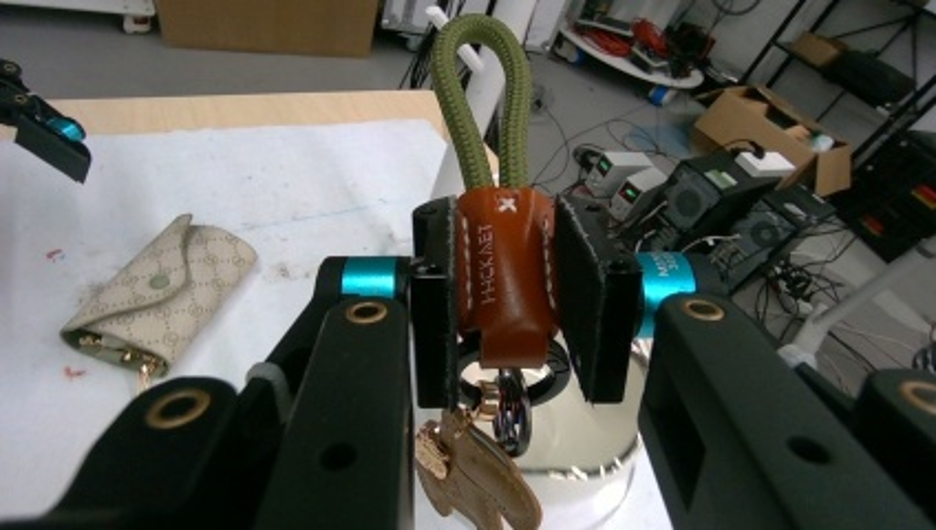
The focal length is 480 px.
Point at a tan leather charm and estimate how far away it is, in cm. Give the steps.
Pixel: (504, 215)
Edge pixels: (502, 187), (509, 364)
Size in the image = √((509 - 502)² + (364 - 187)²) = 177 px
True size ≈ 4.1 cm
Depth = focal length · true size / size in the image = 480 · 4.1 / 177 = 11.1 cm
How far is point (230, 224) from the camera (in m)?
0.386
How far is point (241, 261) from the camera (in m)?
0.343
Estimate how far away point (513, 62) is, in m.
0.135
